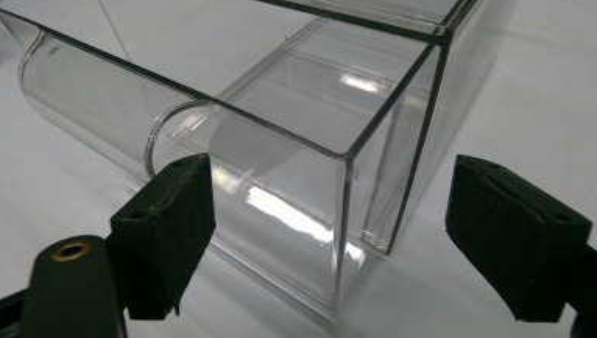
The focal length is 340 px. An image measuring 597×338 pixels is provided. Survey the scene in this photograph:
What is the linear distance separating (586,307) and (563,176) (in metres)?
0.152

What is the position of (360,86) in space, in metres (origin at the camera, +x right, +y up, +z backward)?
(0.045, 0.060, -0.243)

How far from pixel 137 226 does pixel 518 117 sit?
230mm

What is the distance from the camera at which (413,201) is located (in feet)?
0.582

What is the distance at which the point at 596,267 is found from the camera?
63 mm

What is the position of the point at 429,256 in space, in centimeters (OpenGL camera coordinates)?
(6.2, -4.1, -15.9)

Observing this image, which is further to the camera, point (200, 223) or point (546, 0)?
point (546, 0)

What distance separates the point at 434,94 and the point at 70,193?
0.206 metres

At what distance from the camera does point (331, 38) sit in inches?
11.14

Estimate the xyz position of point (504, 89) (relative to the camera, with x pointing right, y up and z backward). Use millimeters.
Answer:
(142, 55, -230)

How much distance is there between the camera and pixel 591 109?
0.212 meters

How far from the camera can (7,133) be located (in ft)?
0.783

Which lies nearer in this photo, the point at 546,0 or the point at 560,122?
the point at 560,122

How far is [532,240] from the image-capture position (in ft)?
0.224

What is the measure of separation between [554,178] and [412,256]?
0.096 meters

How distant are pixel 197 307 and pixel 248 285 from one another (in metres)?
0.024

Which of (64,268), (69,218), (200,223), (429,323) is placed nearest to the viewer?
(64,268)

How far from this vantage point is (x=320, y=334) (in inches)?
5.57

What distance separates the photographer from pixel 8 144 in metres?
0.231

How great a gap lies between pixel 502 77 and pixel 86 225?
0.933 ft

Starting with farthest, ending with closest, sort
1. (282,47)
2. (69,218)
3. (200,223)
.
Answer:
(282,47), (69,218), (200,223)

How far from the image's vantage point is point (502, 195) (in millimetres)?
76
